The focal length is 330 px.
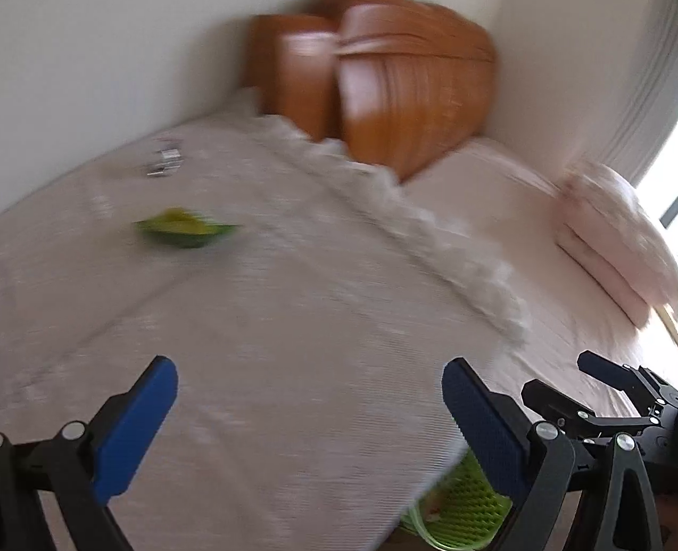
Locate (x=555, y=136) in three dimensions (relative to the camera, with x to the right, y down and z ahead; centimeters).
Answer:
(118.8, -73.7, 136.5)

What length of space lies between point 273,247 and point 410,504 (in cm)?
28.9

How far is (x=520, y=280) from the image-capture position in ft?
3.027

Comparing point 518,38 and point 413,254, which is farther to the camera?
point 518,38

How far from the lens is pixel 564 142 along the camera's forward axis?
1348mm

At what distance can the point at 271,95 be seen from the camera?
0.488 meters

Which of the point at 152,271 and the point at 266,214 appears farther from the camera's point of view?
the point at 266,214

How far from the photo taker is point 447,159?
124.0cm

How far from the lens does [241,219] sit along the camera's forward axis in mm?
365

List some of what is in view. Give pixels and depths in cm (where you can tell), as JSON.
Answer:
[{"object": "folded pink pillow", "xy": [619, 242]}, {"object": "wooden headboard", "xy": [390, 82], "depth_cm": 67.0}]

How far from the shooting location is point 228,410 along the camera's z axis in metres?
0.237

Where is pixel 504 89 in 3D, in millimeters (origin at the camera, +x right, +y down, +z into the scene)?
(918, -992, 1400)

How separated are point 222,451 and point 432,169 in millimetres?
1171

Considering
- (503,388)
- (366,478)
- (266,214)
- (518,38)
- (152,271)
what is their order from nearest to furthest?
1. (366,478)
2. (152,271)
3. (266,214)
4. (503,388)
5. (518,38)

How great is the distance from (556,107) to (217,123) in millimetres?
1692

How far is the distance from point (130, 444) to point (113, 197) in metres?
0.389

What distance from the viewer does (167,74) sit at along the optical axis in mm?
393

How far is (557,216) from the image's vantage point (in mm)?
1207
